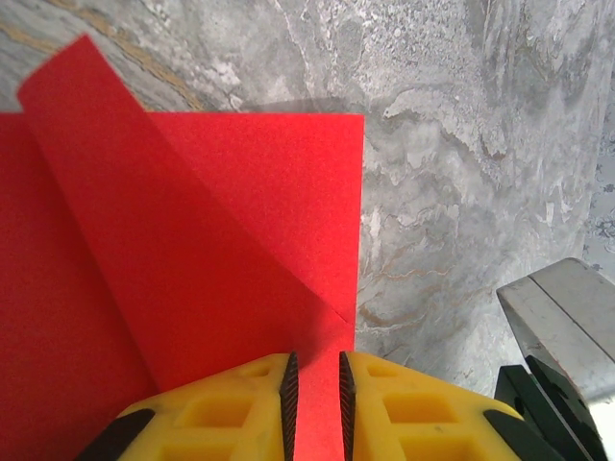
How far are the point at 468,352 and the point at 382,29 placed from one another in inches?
6.99

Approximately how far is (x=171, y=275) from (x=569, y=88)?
0.333 meters

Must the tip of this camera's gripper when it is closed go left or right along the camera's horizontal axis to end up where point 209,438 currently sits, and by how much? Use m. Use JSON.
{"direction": "left", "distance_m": 0.017}

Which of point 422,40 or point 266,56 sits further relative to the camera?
point 422,40

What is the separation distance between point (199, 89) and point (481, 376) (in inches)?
9.65

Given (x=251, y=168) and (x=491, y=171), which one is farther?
(x=491, y=171)

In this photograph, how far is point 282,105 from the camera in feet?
0.276

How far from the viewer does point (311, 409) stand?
0.333 ft

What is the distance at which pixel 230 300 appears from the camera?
0.077 metres

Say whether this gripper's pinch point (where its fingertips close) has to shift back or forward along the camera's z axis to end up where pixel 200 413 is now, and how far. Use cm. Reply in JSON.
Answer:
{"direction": "back", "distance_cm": 2.6}

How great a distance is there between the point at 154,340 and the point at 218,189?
1.18 inches

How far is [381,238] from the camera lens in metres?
0.123

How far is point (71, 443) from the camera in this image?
6.1cm

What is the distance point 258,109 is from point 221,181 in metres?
0.019

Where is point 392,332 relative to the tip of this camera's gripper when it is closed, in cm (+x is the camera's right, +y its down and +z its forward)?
(2.9, 0.3, 4.7)

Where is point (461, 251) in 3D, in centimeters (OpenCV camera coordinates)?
(7.0, 0.9, 17.7)

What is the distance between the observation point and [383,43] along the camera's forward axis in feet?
0.351

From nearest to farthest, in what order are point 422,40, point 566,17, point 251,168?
point 251,168 < point 422,40 < point 566,17

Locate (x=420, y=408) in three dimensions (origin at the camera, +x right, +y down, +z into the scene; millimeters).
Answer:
(20, 33, 69)

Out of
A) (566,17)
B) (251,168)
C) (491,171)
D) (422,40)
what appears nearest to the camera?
(251,168)

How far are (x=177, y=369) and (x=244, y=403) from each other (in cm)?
1.5

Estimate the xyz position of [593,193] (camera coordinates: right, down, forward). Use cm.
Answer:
(38.6, -5.2, 51.2)

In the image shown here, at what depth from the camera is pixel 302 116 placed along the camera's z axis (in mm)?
83

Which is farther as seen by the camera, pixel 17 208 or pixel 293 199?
pixel 293 199

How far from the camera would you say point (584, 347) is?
8.3 centimetres

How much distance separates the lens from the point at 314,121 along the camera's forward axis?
0.085m

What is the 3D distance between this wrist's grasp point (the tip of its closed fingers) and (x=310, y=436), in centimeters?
2.3
